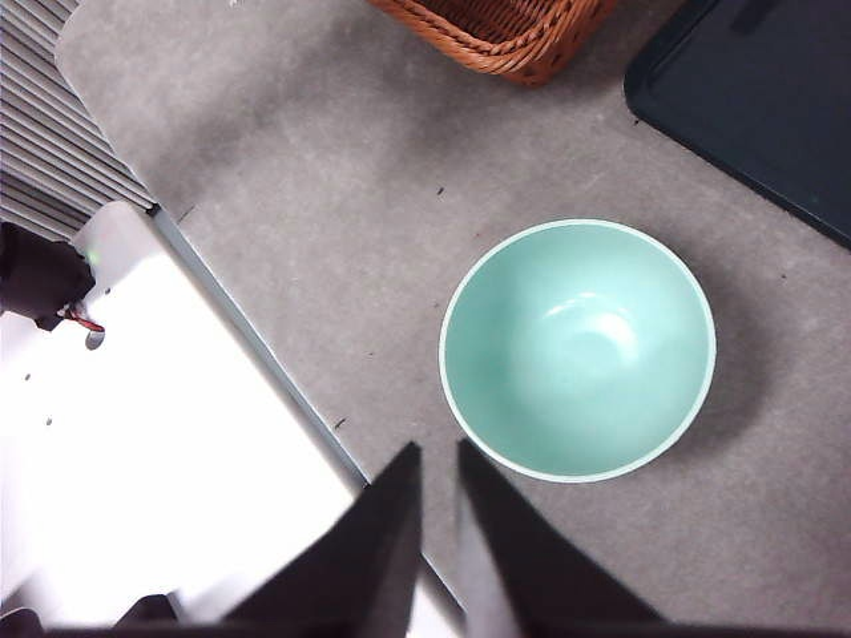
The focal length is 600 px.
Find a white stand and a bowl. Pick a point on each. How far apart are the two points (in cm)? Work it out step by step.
White stand: at (174, 439), depth ~ 39.9 cm
Bowl: at (579, 350), depth ~ 31.7 cm
Offset in the image plane ~ 25.7 cm
Depth offset = 39.9 - 31.7 = 8.2 cm
Distance = sqrt(offset in the image plane**2 + depth offset**2) = sqrt(25.7**2 + 8.2**2) = 27.0 cm
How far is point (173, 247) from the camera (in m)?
0.463
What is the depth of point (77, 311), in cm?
47.4
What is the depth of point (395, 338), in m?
0.361
